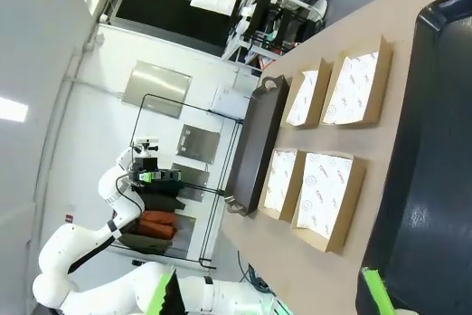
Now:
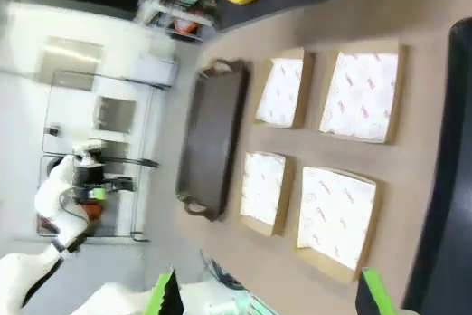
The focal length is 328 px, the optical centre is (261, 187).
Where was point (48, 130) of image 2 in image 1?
[131, 148]
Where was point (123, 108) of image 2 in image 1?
[207, 138]
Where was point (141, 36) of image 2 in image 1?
[225, 71]
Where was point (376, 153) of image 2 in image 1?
[364, 136]
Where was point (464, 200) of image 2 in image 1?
[425, 163]
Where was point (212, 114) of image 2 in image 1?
[259, 126]
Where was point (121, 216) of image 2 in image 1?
[193, 241]
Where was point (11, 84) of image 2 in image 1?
[99, 100]
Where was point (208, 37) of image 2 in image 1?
hidden
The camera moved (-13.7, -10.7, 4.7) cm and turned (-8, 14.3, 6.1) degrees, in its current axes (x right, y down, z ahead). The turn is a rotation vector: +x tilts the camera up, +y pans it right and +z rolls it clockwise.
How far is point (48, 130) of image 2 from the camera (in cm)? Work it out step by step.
Same point in image 1: (131, 148)
Lens distortion: too large to triangulate
Depth: about 336.0 cm
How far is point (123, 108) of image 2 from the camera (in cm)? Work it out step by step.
Same point in image 1: (207, 138)
Lens distortion: too large to triangulate
Depth: about 384.7 cm
